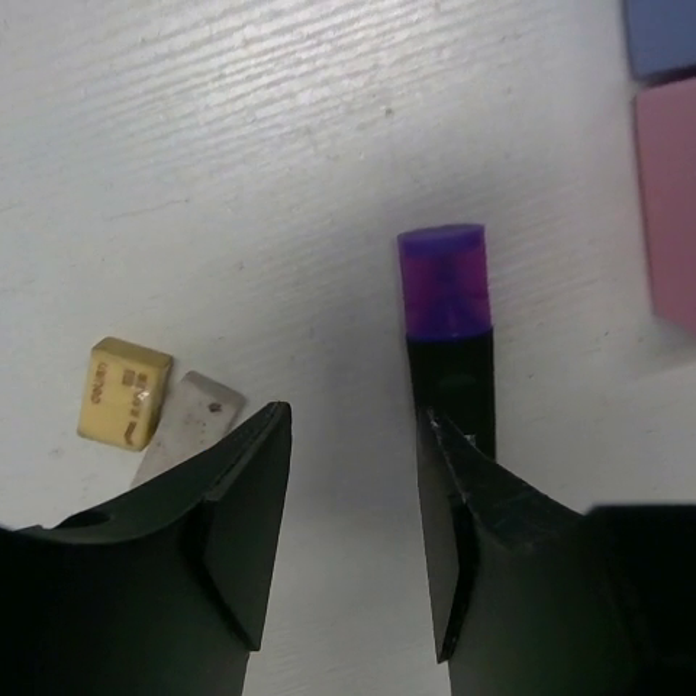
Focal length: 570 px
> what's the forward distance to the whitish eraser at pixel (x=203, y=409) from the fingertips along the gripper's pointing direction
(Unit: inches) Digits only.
0.8
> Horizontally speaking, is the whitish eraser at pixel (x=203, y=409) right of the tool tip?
no
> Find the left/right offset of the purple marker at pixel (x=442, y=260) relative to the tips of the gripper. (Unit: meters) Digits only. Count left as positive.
-0.025
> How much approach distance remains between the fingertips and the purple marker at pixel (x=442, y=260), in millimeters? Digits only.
43
